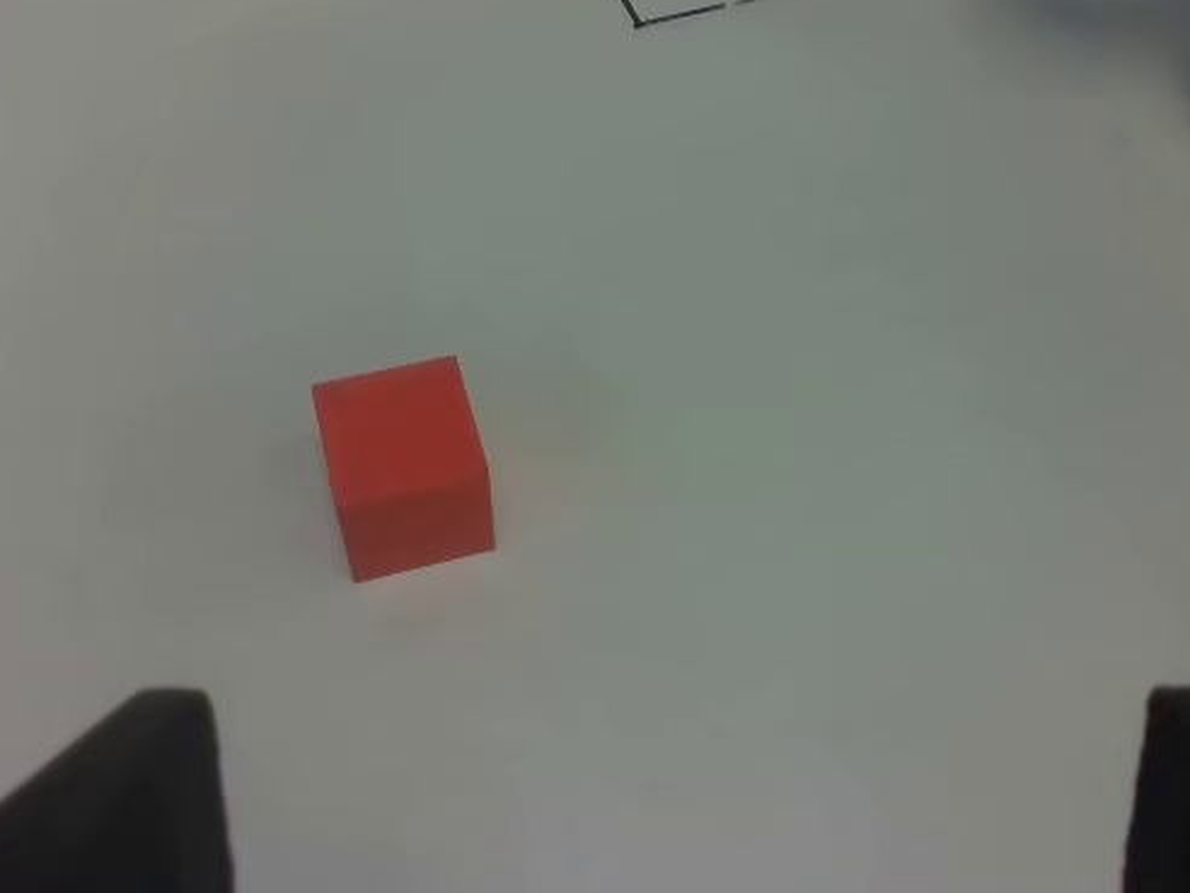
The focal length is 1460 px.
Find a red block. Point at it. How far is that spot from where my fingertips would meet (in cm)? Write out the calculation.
Where the fingertips would meet: at (692, 737), depth ~ 12.4 cm
Red block: at (402, 468), depth ~ 37.9 cm
Ahead = object depth - fingertip depth = 37.9 - 12.4 = 25.5 cm
Right of the fingertips ~ -6.8 cm
Down from the fingertips ~ -0.7 cm
Total distance = sqrt(ahead**2 + right**2 + down**2) = sqrt(25.5**2 + (-6.8)**2 + (-0.7)**2) = 26.4 cm
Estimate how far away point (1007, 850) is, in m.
0.36
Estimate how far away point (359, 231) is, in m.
0.48
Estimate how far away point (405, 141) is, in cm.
50.6
